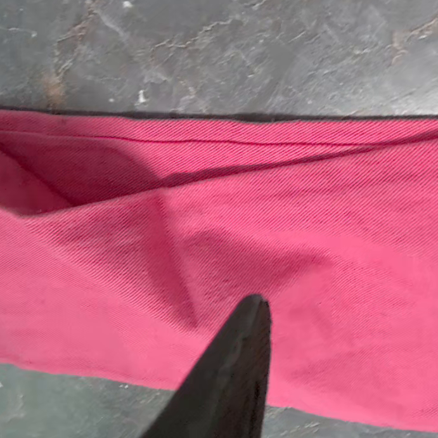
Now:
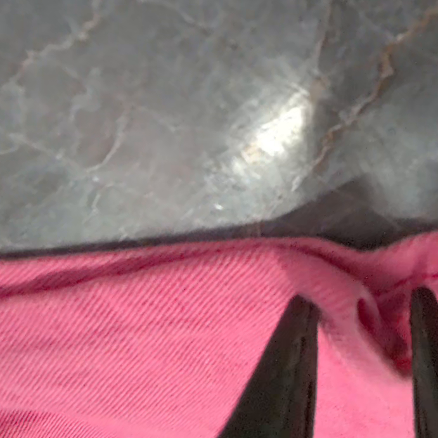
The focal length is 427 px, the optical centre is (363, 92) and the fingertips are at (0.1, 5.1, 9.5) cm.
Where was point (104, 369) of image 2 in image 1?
[433, 199]
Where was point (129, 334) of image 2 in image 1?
out of view
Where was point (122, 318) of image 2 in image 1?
out of view
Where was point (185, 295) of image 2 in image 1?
out of view
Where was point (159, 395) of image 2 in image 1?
out of view
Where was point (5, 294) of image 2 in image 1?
[400, 140]
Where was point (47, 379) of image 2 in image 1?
[394, 204]
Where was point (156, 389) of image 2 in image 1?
out of view
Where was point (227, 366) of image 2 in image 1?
out of view
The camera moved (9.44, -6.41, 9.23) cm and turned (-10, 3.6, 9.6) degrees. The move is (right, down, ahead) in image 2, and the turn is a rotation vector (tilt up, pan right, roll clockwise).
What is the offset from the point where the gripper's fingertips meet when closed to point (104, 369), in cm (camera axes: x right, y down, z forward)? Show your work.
Same point in image 1: (433, 199)
Lens distortion: small
Without the rotation = (433, 199) rotated by (10, -3.6, -9.6) degrees = (414, 112)
Shift in x = 414 - 104 = 310 px
Pixels from centre = 414 - 363 = 51 px
Depth = (focal length * move right - pixels from centre * move ahead) / shift = (427 * 9.44 - 51 * 9.23) / 310 = (4030.88 - 470.73) / 310 = 3560.15 / 310 = 11.5 cm
Right of the camera: about -7.0 cm
Down from the camera: about 7.0 cm
Offset = (right, down, depth) - fingertips = (-7.0, 7.0, 11.5) - (0.1, 5.1, 9.5) = (-7.1, 1.9, 2.0) cm
If I closed now, would that point be between the fingertips? no
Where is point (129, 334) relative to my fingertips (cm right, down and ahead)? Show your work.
Same point in image 1: out of view, so can't triangulate
Depth: about 10.6 cm
Right of the camera: about -5.8 cm
Down from the camera: about 5.6 cm
Offset = (right, down, depth) - fingertips = (-5.8, 5.6, 10.6) - (0.1, 5.1, 9.5) = (-5.9, 0.5, 1.1) cm
If I closed now, would that point be between the fingertips? no
